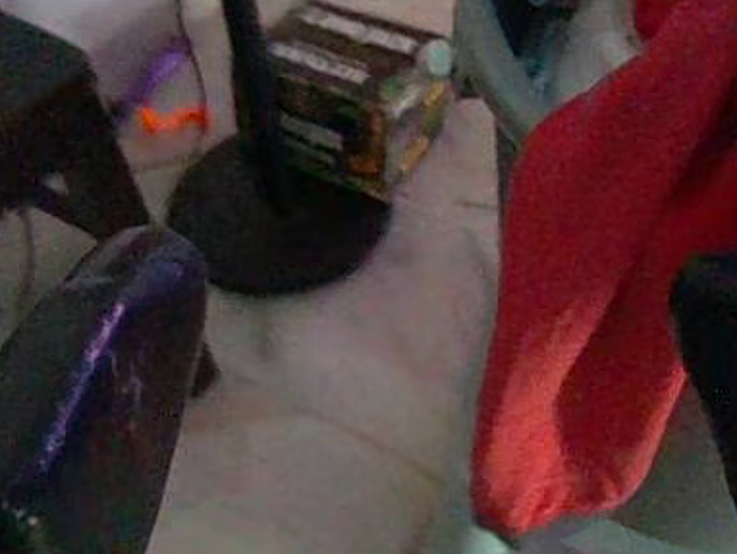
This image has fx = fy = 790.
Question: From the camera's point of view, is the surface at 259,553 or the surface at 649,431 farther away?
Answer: The surface at 259,553, it's more distant.

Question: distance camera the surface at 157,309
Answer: About 0.083 meters.

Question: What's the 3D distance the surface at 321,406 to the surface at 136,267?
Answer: About 0.768 meters apart.

